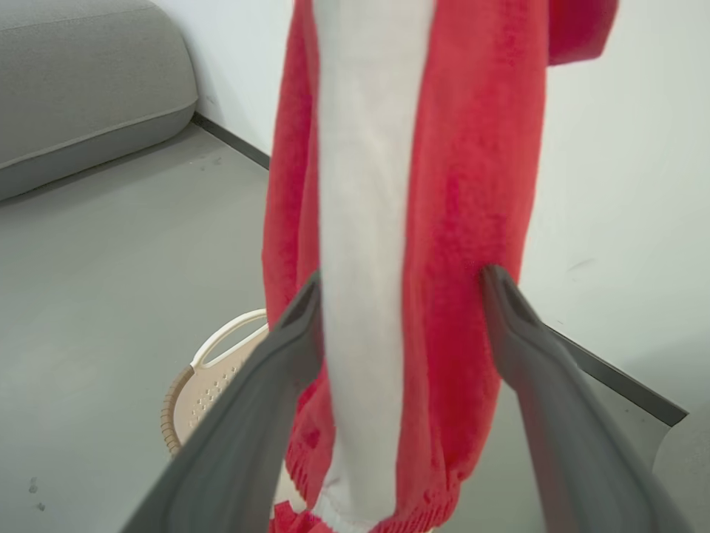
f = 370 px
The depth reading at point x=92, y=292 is 56.8 centimeters.
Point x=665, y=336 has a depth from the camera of 44.4 centimeters.
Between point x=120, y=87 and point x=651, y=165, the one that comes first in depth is point x=651, y=165.
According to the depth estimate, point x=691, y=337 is 42.4 centimeters from the camera.
